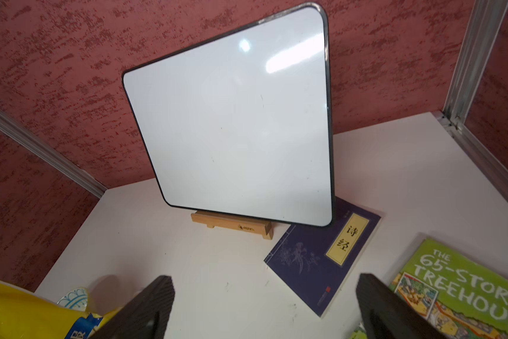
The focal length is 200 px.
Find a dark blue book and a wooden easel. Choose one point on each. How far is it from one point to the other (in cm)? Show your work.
Dark blue book: pixel (311, 257), depth ≈ 35.0 cm
Wooden easel: pixel (258, 226), depth ≈ 37.1 cm
Gap across the image ≈ 10.4 cm
Depth gap = 37.1 - 35.0 = 2.1 cm
Distance = √(gap across the image² + depth gap²) = √(10.4² + 2.1²) = 10.6 cm
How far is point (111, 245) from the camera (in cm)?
57.4
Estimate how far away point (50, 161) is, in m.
0.690
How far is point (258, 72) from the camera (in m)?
0.285
